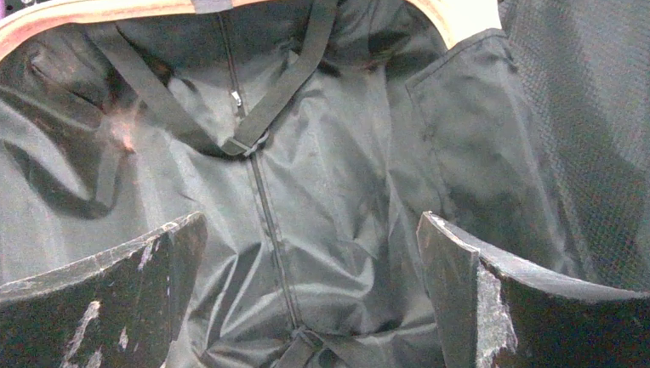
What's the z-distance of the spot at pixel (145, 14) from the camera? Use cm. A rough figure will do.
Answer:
I'd say 29 centimetres.
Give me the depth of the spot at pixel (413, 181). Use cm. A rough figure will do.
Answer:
I'd say 39 centimetres.
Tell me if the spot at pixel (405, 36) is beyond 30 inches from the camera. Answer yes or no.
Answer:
No.
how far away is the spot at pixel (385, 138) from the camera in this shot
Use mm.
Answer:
Roughly 403 millimetres from the viewpoint.
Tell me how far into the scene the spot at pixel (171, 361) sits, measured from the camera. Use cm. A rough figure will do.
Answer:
Its depth is about 31 centimetres.
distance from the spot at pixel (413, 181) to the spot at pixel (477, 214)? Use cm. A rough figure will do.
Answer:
Somewhere around 8 centimetres.
